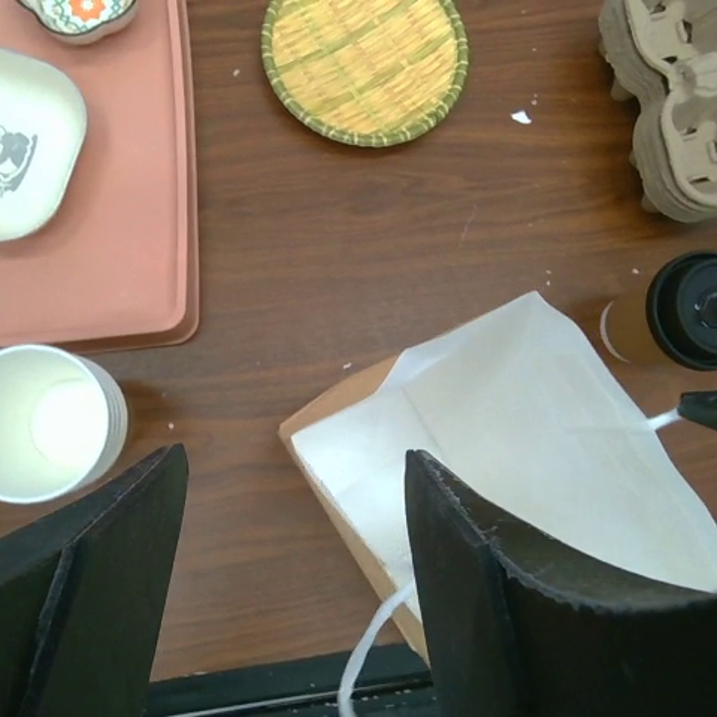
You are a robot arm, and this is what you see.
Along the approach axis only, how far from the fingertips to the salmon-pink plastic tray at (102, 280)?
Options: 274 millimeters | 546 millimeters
274 millimeters
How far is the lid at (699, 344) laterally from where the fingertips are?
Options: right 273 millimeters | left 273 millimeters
right 273 millimeters
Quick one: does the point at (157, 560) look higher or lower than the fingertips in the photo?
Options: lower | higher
lower
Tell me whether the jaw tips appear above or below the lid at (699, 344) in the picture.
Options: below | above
below
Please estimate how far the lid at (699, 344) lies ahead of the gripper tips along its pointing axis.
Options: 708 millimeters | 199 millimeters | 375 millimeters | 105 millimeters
199 millimeters
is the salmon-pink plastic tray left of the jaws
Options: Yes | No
Yes
